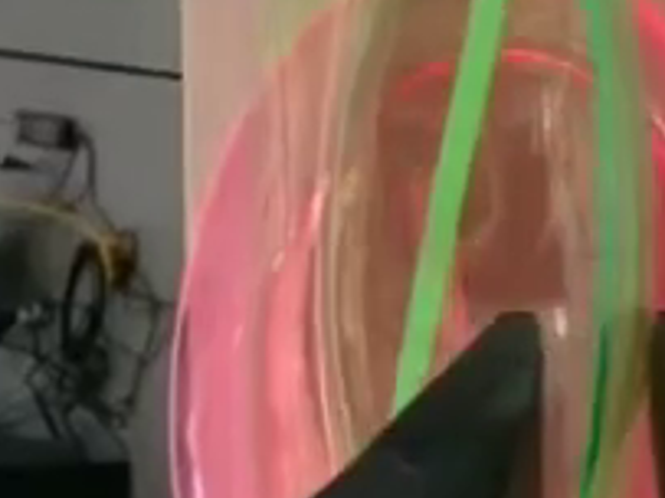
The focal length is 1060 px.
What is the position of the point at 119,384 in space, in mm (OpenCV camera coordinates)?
(-428, 279, 2324)

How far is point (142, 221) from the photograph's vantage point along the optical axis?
2404mm

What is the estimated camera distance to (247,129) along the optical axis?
0.275 m

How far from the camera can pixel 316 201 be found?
0.806ft

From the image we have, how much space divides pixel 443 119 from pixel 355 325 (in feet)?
0.156

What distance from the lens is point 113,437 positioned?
7.622 feet

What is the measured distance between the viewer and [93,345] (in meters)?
2.426

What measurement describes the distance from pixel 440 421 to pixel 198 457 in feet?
0.618

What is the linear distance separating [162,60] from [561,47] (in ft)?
7.628

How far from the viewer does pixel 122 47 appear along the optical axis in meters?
2.603

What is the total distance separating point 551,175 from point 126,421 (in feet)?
7.187

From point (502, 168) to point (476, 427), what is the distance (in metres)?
0.124

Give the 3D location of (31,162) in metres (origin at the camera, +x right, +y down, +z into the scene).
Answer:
(-0.742, -0.224, 2.819)

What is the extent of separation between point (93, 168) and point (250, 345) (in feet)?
8.026

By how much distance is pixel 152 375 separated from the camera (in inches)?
88.42

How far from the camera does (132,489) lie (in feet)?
7.453

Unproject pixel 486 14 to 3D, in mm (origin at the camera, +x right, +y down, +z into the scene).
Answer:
(31, -46, 205)

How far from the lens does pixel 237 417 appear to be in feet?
0.836
